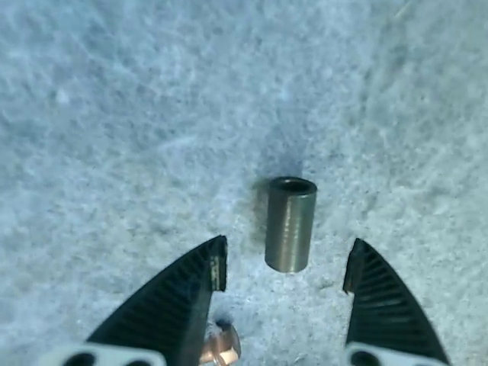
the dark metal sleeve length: 37 millimeters
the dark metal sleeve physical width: 17 millimeters
